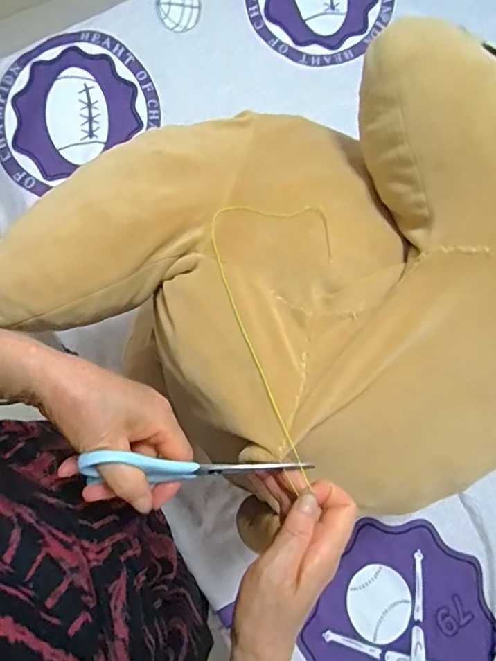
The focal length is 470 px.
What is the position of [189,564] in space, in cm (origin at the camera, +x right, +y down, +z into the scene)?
(-9.2, 36.6, 73.8)

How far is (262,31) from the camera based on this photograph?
1.017 m

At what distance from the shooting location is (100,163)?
1.433 feet

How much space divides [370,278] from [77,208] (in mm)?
260

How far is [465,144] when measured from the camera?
0.373m

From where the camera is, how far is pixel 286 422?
0.353 m

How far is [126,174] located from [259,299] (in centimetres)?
16.9

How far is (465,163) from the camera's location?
37.4cm

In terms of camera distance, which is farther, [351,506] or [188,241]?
[188,241]

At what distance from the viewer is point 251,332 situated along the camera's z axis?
37.6 cm

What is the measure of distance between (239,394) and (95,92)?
33.24 inches

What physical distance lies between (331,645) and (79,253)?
2.284 feet

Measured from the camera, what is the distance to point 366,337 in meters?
0.361

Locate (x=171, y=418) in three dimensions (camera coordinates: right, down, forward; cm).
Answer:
(-5.3, 6.2, 32.8)

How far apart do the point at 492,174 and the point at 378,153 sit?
10.1cm

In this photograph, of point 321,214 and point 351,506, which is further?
point 321,214

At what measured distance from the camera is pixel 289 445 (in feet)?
1.147

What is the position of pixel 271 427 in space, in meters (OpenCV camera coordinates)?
(0.017, 0.073, 0.354)

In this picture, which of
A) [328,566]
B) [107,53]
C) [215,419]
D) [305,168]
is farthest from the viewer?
[107,53]

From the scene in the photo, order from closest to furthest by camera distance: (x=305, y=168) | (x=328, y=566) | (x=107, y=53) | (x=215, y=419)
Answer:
(x=328, y=566) < (x=215, y=419) < (x=305, y=168) < (x=107, y=53)

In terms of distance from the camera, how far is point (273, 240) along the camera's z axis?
0.397 m

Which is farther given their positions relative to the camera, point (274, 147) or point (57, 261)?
point (274, 147)

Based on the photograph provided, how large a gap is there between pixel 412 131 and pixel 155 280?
25.4cm
